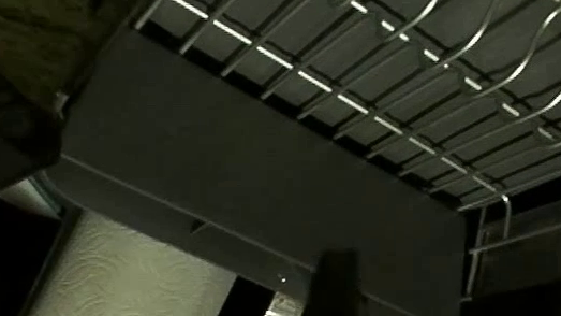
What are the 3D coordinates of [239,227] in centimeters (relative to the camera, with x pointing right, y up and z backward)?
(-2.4, -4.4, -50.5)

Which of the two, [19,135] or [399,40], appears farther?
[399,40]

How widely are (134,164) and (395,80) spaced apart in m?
0.170

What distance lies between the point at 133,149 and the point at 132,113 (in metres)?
0.025

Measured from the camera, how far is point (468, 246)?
1.996ft

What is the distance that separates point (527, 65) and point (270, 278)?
0.742 ft

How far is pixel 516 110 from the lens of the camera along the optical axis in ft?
1.608

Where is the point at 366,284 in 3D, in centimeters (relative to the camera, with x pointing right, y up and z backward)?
(5.9, -8.7, -53.7)

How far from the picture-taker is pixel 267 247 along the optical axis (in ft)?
1.669

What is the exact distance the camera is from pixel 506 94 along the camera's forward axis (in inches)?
18.96

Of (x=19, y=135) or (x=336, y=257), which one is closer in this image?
(x=336, y=257)

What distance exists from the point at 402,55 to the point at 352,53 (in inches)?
1.36

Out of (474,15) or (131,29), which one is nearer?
(474,15)

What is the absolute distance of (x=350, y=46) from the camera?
1.628ft

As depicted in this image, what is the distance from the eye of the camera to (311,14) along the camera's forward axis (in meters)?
0.481

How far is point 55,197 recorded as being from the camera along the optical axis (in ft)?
2.541

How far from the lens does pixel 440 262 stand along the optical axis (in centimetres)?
58.2

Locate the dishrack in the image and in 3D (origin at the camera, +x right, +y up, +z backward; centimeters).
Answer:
(263, 163), at (-1.0, -0.4, -53.5)
